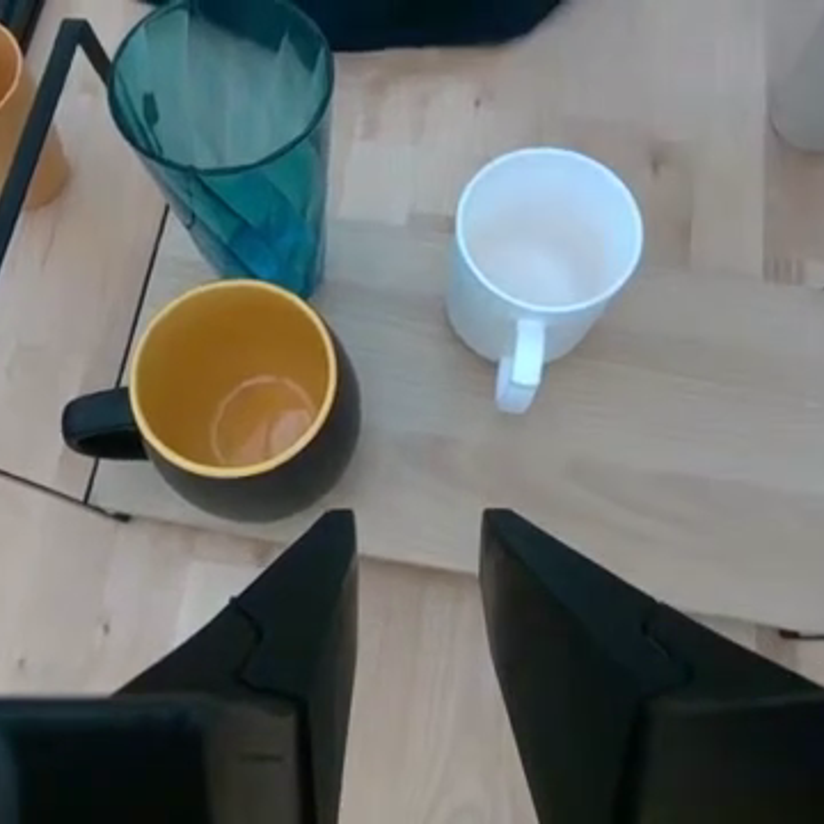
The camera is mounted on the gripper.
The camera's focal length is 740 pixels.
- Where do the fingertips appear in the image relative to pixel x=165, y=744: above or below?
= above
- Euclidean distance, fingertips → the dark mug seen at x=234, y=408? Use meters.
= 0.305
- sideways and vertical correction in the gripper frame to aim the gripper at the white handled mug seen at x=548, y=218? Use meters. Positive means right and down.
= [0.082, -0.025]
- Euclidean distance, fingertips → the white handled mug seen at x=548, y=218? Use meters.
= 0.285
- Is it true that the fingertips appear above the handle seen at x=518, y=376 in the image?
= no
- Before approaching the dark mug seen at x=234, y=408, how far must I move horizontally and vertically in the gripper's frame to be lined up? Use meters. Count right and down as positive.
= [-0.076, 0.077]
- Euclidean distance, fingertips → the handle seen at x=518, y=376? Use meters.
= 0.232
